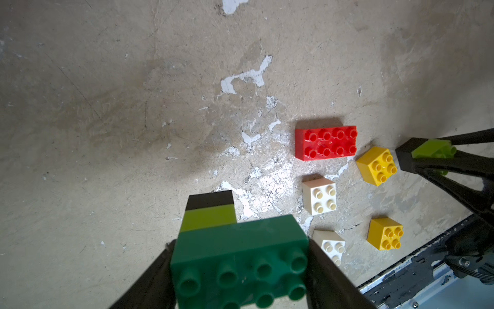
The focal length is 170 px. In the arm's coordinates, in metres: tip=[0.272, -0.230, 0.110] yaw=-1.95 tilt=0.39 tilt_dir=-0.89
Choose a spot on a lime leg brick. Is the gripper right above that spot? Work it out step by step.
Lime leg brick: pixel (209, 222)
Going straight down, the gripper lands at: (244, 249)
Gap right in the picture ≈ -0.018 m
Gap up in the picture ≈ 0.013 m
Picture right, in the arm's axes = (cos(yaw), sin(yaw)) = (cos(-1.95), sin(-1.95)) = (-0.370, -0.929)
Picture up, in the arm's axes = (-sin(yaw), cos(yaw)) = (0.929, -0.370)
Move = gap right × picture right + gap up × picture up = -0.018 × (-0.370, -0.929) + 0.013 × (0.929, -0.370) = (0.019, 0.012) m
Target = tip + move = (0.272, -0.230) + (0.019, 0.012) = (0.291, -0.218) m
Distance to move = √(0.019² + 0.012²) = 0.022 m
Lined up (within 0.02 m)? 0.022 ≥ 0.02, so no
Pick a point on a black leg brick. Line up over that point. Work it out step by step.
Black leg brick: pixel (209, 201)
Going straight down, the gripper lands at: (244, 249)
Gap right in the picture ≈ -0.018 m
Gap up in the picture ≈ 0.015 m
Picture right, in the arm's axes = (cos(yaw), sin(yaw)) = (cos(-1.95), sin(-1.95)) = (-0.370, -0.929)
Picture up, in the arm's axes = (-sin(yaw), cos(yaw)) = (0.929, -0.370)
Move = gap right × picture right + gap up × picture up = -0.018 × (-0.370, -0.929) + 0.015 × (0.929, -0.370) = (0.021, 0.011) m
Target = tip + move = (0.272, -0.230) + (0.021, 0.011) = (0.293, -0.219) m
Distance to move = √(0.021² + 0.011²) = 0.024 m
Already lined up (within 0.02 m)? 0.024 ≥ 0.02, so no
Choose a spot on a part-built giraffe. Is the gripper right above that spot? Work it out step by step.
Part-built giraffe: pixel (230, 240)
Going straight down, the gripper lands at: (244, 249)
Gap right in the picture ≈ -0.008 m
Gap up in the picture ≈ 0.013 m
Picture right, in the arm's axes = (cos(yaw), sin(yaw)) = (cos(-1.95), sin(-1.95)) = (-0.370, -0.929)
Picture up, in the arm's axes = (-sin(yaw), cos(yaw)) = (0.929, -0.370)
Move = gap right × picture right + gap up × picture up = -0.008 × (-0.370, -0.929) + 0.013 × (0.929, -0.370) = (0.015, 0.003) m
Target = tip + move = (0.272, -0.230) + (0.015, 0.003) = (0.287, -0.227) m
Distance to move = √(0.015² + 0.003²) = 0.015 m
Lined up (within 0.02 m)? 0.015 < 0.02, so yes
